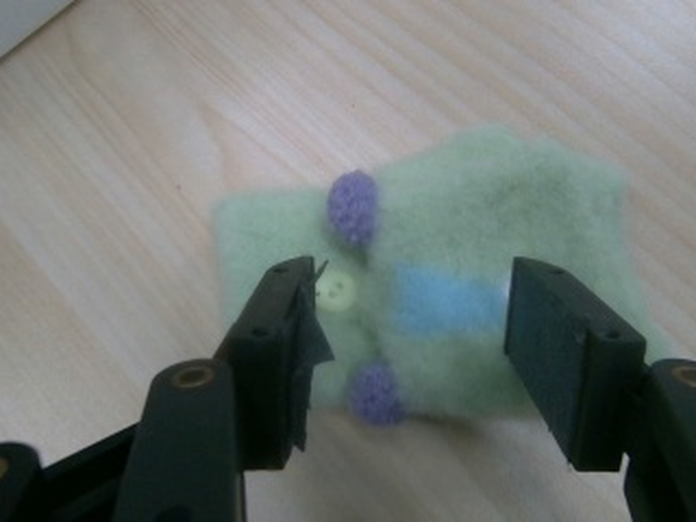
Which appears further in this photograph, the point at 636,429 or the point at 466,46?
the point at 466,46

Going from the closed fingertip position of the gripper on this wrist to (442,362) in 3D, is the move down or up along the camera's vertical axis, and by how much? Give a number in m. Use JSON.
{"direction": "down", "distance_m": 0.020}

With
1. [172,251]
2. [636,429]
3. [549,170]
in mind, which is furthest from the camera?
[172,251]

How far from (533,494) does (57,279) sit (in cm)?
14.8

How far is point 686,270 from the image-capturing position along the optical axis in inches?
5.13

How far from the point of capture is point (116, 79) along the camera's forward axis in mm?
160

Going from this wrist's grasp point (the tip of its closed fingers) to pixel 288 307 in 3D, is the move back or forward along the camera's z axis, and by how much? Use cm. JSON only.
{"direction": "back", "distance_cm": 3.3}

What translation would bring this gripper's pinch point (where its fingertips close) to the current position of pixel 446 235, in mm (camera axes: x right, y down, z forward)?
(11, -13, 5)

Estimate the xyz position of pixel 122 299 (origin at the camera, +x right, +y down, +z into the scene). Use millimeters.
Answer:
(-66, 11, 142)

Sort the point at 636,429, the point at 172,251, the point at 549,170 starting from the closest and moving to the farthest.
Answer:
the point at 636,429
the point at 549,170
the point at 172,251

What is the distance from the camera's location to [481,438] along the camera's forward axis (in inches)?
4.89

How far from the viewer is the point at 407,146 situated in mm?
147

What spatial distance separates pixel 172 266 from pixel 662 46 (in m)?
0.170

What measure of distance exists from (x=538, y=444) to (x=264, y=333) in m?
0.089

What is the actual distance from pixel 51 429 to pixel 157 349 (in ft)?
0.116

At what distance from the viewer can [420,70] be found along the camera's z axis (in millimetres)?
153

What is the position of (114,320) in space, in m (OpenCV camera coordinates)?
(-0.068, 0.017, 0.140)

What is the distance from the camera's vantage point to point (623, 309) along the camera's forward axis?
0.405ft

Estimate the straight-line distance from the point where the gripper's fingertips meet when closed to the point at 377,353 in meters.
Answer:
0.024

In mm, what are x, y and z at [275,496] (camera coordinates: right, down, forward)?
(-19, 62, 125)

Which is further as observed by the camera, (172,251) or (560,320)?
(172,251)

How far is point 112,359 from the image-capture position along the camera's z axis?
13.7 centimetres

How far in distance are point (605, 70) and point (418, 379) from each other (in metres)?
0.115

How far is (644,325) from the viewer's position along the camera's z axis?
12.6 cm

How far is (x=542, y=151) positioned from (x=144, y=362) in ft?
0.418

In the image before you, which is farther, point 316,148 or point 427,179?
point 316,148

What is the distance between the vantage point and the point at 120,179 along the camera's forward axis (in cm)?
15.1
